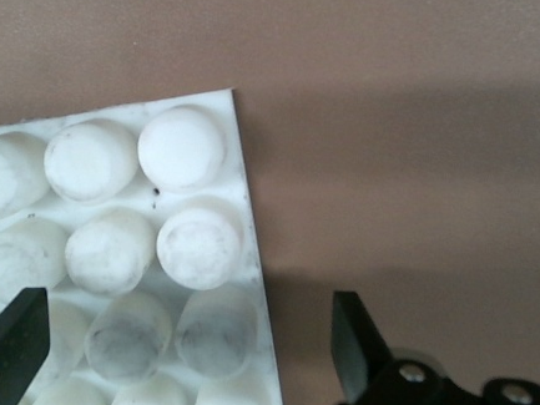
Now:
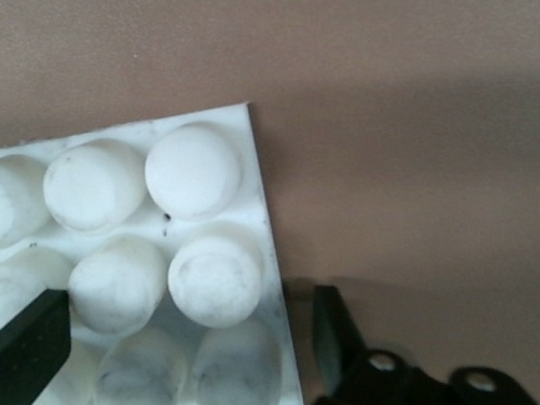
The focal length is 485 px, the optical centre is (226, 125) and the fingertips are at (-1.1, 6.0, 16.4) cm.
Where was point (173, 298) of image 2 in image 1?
[161, 263]
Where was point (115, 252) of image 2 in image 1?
[109, 221]
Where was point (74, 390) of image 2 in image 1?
[68, 347]
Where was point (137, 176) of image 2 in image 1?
[130, 153]
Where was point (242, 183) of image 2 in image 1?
[225, 161]
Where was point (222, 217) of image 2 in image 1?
[206, 191]
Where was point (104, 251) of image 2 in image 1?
[99, 220]
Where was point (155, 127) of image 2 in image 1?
[147, 109]
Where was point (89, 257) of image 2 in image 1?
[85, 225]
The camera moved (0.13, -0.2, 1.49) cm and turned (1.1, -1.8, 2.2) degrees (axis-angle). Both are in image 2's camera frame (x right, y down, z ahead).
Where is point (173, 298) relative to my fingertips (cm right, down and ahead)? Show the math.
In image 1: (161, 263)
Lens distortion: small
Corrected for the turn = (161, 263) rotated by (-1.1, 1.8, -2.2) degrees = (182, 275)
Disparity in y = 275 - 298 = -23 px
Pixels from centre = 275 - 125 = 150 px
Depth = (focal length × move down - pixels from centre × move ahead) / disparity = (485 × (-0.2) - 150 × 1.49) / (-23) = (-97 - 223.5) / (-23) = -320.5 / (-23) = 13.9 cm
Right of the camera = (x - centre x) × depth / focal length = (173 - 226) × 13.9 / 485 = -1.5 cm
Down from the camera = (y - centre y) × depth / focal length = (298 - 125) × 13.9 / 485 = 5.0 cm
Offset = (right, down, depth) - fingertips = (-1.5, 5.0, 13.9) - (-1.1, 6.0, 16.4) = (-0.4, -1.0, -2.5) cm
Would the fingertips close on that exact spot? maybe
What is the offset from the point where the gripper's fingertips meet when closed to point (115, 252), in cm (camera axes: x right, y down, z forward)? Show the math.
In image 1: (109, 221)
Lens distortion: small
Corrected for the turn = (109, 221) rotated by (-1.1, 1.8, -2.2) degrees = (128, 234)
Disparity in y = 234 - 252 = -18 px
Pixels from centre = 234 - 125 = 109 px
Depth = (focal length × move down - pixels from centre × move ahead) / disparity = (485 × (-0.2) - 109 × 1.49) / (-18) = (-97 - 162.41) / (-18) = -259.41 / (-18) = 14.4 cm
Right of the camera = (x - centre x) × depth / focal length = (115 - 226) × 14.4 / 485 = -3.3 cm
Down from the camera = (y - centre y) × depth / focal length = (252 - 125) × 14.4 / 485 = 3.8 cm
Offset = (right, down, depth) - fingertips = (-3.3, 3.8, 14.4) - (-1.1, 6.0, 16.4) = (-2.2, -2.2, -2.0) cm
Would the fingertips close on that exact spot? no
